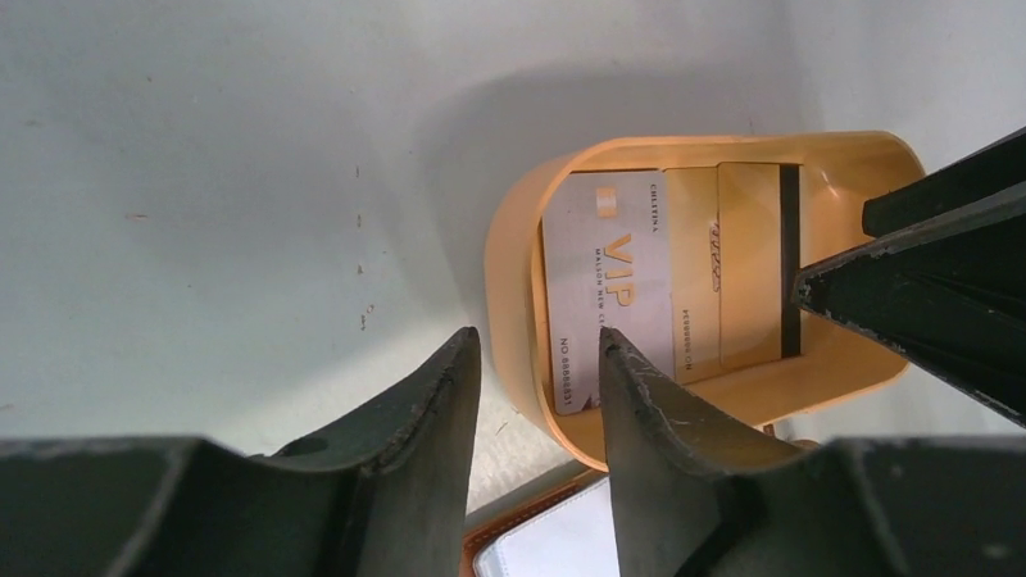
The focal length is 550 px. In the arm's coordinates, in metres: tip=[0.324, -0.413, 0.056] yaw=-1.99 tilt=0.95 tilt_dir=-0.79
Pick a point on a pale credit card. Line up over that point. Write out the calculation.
Pale credit card: at (607, 214)
Going straight down, the gripper lands at: (527, 337)
Error right in the picture ~ 0.048 m
Error up in the picture ~ 0.039 m
Picture right, in the arm's axes = (cos(yaw), sin(yaw)) = (cos(-1.99), sin(-1.99)) = (-0.407, -0.913)
Picture up, in the arm's axes = (-sin(yaw), cos(yaw)) = (0.913, -0.407)
Move = error right * picture right + error up * picture up = 0.048 * (-0.407, -0.913) + 0.039 * (0.913, -0.407) = (0.016, -0.060) m
New position = tip + move = (0.324, -0.413) + (0.016, -0.060) = (0.340, -0.473) m
Length of the move = sqrt(0.016**2 + (-0.060)**2) = 0.062 m
Already lined up (within 0.02 m)? 0.062 >= 0.02, so no
